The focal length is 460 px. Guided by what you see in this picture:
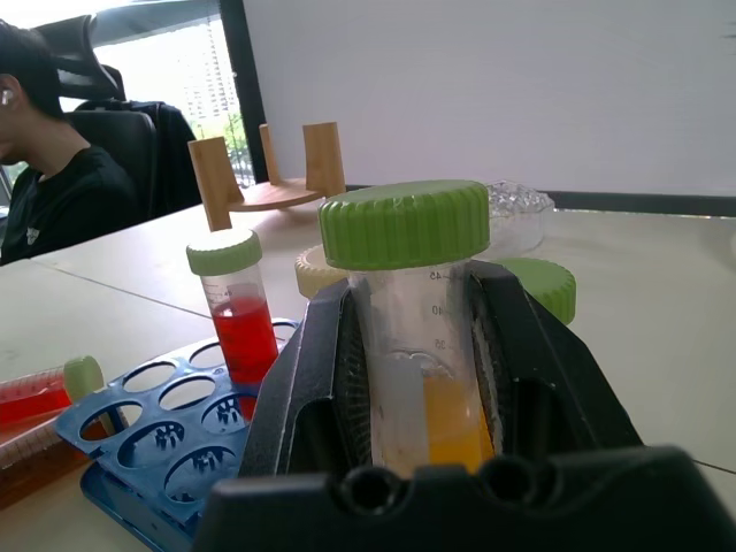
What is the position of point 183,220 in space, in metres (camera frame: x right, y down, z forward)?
(-0.301, -0.094, 0.763)

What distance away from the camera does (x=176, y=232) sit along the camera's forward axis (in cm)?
70.0

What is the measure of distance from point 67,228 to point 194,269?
0.887 meters

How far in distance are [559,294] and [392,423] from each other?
6.1 centimetres

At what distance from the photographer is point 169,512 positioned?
16.5 cm

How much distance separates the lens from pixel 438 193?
0.268 feet

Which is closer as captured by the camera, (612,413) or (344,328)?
(612,413)

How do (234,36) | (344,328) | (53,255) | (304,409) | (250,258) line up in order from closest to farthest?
(304,409) → (344,328) → (250,258) → (53,255) → (234,36)

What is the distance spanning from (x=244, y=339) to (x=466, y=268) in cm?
16.1

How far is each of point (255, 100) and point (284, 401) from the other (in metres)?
1.009

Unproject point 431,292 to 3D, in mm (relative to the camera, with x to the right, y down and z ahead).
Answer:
(14, 3, 89)

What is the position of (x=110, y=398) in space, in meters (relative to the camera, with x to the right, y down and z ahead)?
(-0.129, 0.063, 0.232)

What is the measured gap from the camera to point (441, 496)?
0.185 ft

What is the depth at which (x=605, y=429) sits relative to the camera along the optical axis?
0.065 meters

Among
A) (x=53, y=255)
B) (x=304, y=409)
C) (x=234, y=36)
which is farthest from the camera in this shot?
(x=234, y=36)

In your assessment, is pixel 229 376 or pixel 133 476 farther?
pixel 229 376

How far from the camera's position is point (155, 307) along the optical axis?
452mm

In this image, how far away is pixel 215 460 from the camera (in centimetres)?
18.9

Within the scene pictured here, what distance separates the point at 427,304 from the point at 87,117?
1.255 metres

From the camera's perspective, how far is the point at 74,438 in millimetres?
206

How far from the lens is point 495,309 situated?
80 mm

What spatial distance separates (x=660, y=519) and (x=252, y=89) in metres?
1.039

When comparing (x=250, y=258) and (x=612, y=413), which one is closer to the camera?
(x=612, y=413)
